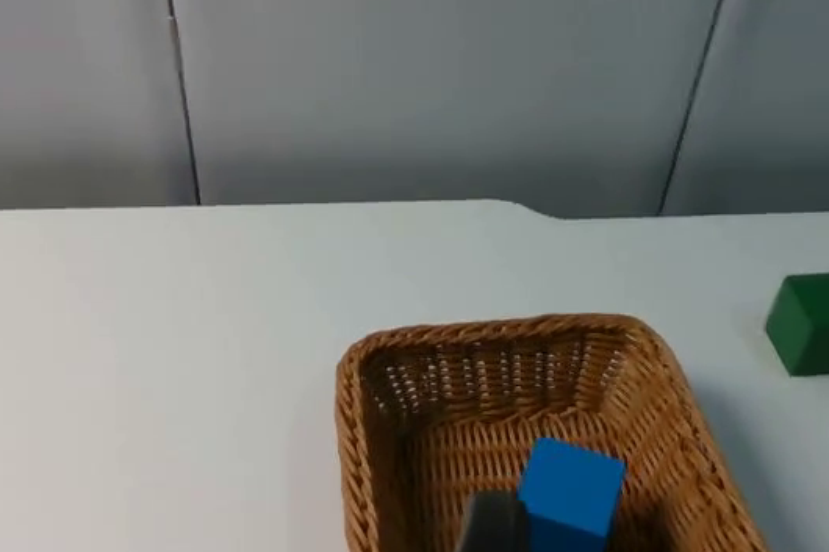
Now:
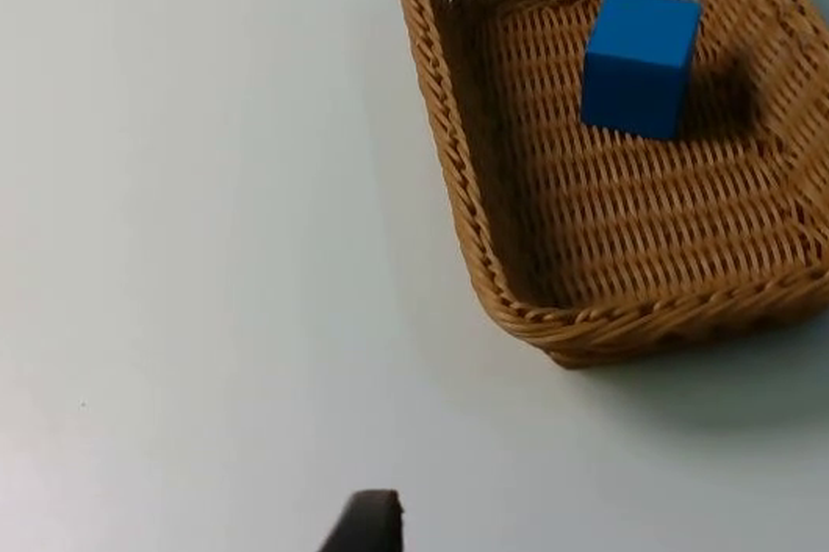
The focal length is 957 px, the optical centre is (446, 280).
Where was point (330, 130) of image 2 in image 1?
[251, 540]
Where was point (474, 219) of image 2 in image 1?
out of view
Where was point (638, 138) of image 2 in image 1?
out of view
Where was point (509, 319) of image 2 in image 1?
out of view
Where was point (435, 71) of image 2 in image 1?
[362, 515]
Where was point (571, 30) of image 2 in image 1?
[500, 449]
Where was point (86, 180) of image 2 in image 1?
out of view
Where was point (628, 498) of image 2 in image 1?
out of view
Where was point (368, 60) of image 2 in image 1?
[299, 459]
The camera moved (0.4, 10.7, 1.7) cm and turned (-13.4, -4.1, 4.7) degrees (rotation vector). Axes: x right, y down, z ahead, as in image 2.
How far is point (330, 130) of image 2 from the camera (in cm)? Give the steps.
Same point in image 1: (251, 540)
Lens distortion: small
With the camera's turn undone = (251, 540) rotated by (13.4, 4.1, -4.7) degrees = (339, 320)
Shift in y = 320 - 130 = 190 px
Pixels from centre = 320 - 280 = 40 px
Depth = (focal length * move down - pixels from centre * move ahead) / shift = (957 * 10.7 - 40 * 1.7) / 190 = (10239.9 - 68) / 190 = 10171.9 / 190 = 53.5 cm
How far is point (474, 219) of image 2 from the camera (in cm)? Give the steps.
Same point in image 1: out of view, so can't triangulate
Depth ≈ 41.5 cm
